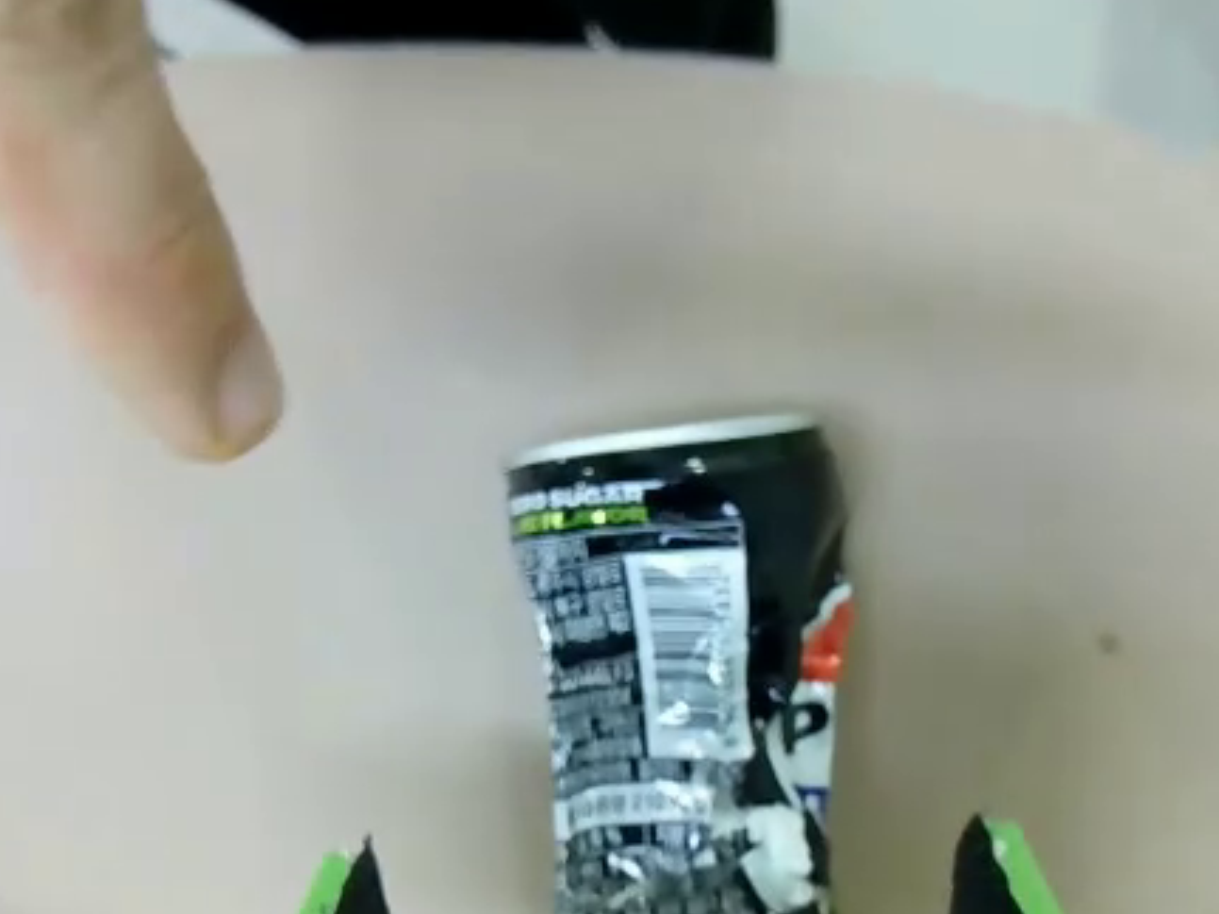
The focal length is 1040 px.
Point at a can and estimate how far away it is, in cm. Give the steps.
Position in the image: (688, 796)
Endpoints: (554, 797), (829, 762)
Span in the image = sqrt((829 - 554)^2 + (797 - 762)^2) = 277 px
Actual span ≈ 4.1 cm
Distance = focal length * actual span / span in the image = 1040 * 4.1 / 277 = 15.4 cm
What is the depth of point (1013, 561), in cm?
17.3
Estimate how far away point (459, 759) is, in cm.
19.5
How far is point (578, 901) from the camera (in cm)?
15.0
